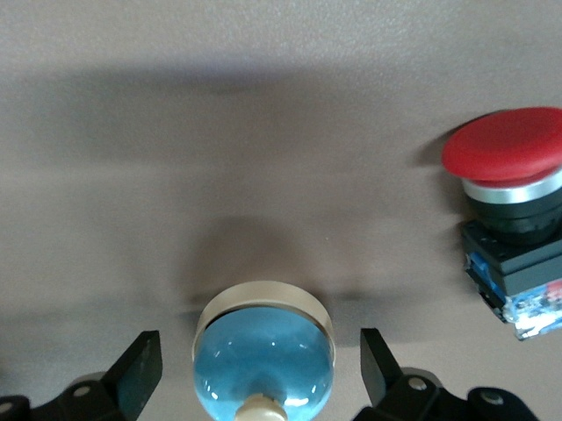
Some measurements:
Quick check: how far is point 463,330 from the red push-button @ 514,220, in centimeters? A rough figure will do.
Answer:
7 cm.
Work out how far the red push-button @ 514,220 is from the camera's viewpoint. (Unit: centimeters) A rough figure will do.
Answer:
10 cm.
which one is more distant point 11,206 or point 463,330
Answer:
Point 463,330.
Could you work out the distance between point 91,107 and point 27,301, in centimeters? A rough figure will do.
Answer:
9 cm.
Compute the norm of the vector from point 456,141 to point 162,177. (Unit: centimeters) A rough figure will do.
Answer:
10 cm.
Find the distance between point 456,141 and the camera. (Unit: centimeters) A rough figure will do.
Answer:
11 cm.
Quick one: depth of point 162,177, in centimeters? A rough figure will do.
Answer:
12 cm.
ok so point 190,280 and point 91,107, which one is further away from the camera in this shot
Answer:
Point 190,280.
